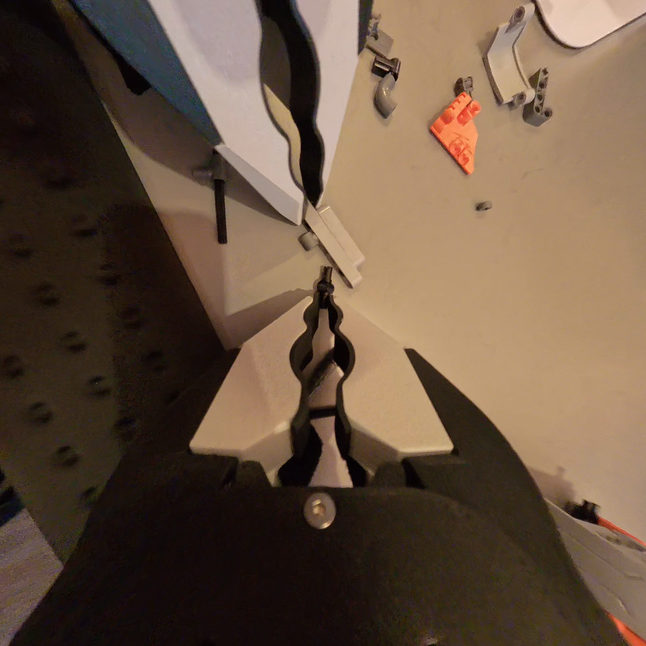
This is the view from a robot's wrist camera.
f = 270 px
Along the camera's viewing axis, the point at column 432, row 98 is 16.8 centimeters out.
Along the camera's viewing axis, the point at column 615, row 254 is 20.2 centimeters out.
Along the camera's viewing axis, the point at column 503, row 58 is 17.5 centimeters out.
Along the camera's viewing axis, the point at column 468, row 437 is 6.6 centimeters out.
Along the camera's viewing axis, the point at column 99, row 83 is 13.1 centimeters out.
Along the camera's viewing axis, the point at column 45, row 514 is 11.5 centimeters out.
